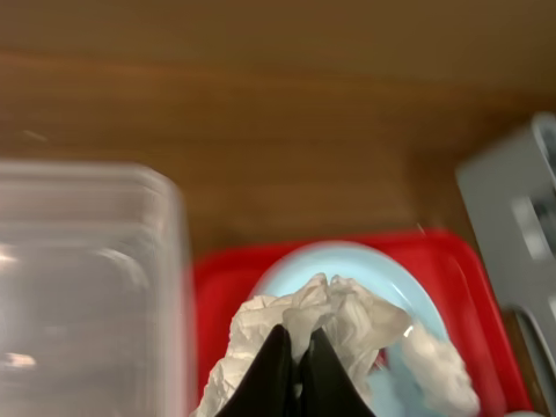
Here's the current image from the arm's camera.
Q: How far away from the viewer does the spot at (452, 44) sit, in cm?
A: 41.5 cm.
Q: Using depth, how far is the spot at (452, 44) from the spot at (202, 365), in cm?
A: 41.8 cm.
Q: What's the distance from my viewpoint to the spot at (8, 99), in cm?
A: 31.6 cm.
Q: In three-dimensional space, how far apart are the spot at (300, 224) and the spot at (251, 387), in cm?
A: 28.2 cm.
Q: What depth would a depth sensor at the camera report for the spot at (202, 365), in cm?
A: 27.5 cm.
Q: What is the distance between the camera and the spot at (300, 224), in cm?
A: 34.3 cm.
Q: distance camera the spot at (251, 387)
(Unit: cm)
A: 6.3 cm.
